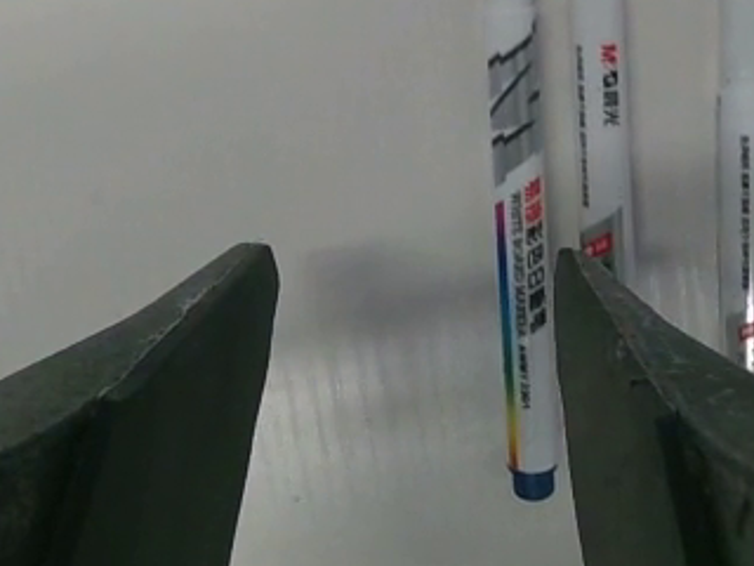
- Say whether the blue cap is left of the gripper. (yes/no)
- No.
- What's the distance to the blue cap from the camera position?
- 18.8cm.
